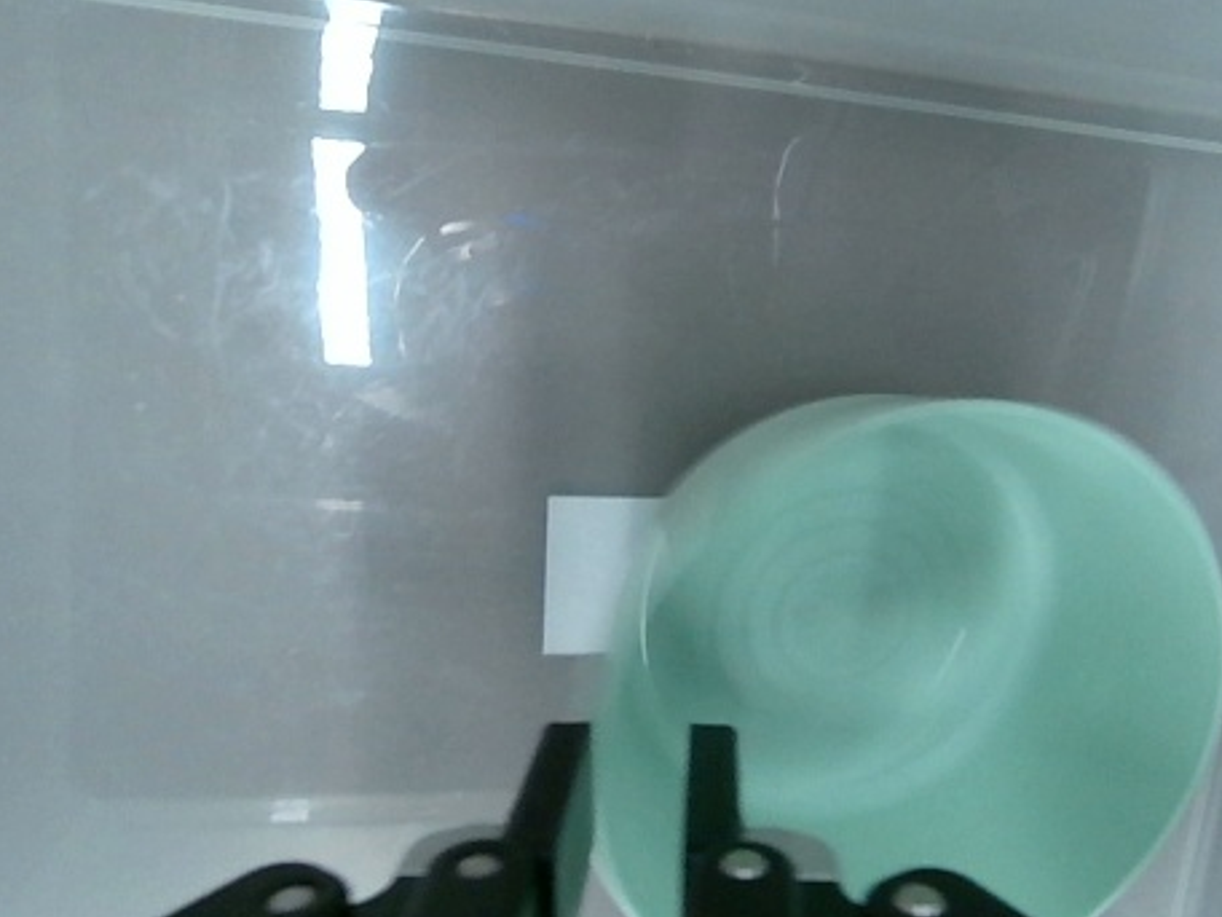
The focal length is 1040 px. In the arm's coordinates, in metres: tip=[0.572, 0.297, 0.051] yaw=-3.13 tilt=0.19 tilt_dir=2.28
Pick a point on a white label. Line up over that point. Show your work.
White label: at (596, 575)
Going straight down, the gripper lands at: (624, 649)
Offset right in the picture ≈ -0.005 m
Offset up in the picture ≈ 0.014 m
Picture right, in the arm's axes = (cos(yaw), sin(yaw)) = (cos(-3.13), sin(-3.13)) = (-1.000, -0.012)
Picture up, in the arm's axes = (-sin(yaw), cos(yaw)) = (0.012, -1.000)
Move = offset right × picture right + offset up × picture up = -0.005 × (-1.000, -0.012) + 0.014 × (0.012, -1.000) = (0.005, -0.014) m
Target = tip + move = (0.572, 0.297) + (0.005, -0.014) = (0.577, 0.283) m
Length of the move = √(0.005² + (-0.014)²) = 0.015 m
Lined up already (within 0.02 m)? 0.015 < 0.02, so yes
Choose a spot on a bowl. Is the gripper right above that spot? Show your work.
Bowl: at (966, 652)
Going straight down, the gripper lands at: (624, 649)
Offset right in the picture ≈ 0.074 m
Offset up in the picture ≈ -0.010 m
Picture right, in the arm's axes = (cos(yaw), sin(yaw)) = (cos(-3.13), sin(-3.13)) = (-1.000, -0.012)
Picture up, in the arm's axes = (-sin(yaw), cos(yaw)) = (0.012, -1.000)
Move = offset right × picture right + offset up × picture up = 0.074 × (-1.000, -0.012) + (-0.010) × (0.012, -1.000) = (-0.074, 0.009) m
Target = tip + move = (0.572, 0.297) + (-0.074, 0.009) = (0.498, 0.306) m
Length of the move = √((-0.074)² + 0.009²) = 0.075 m
Lined up (within 0.02 m)? 0.075 ≥ 0.02, so no
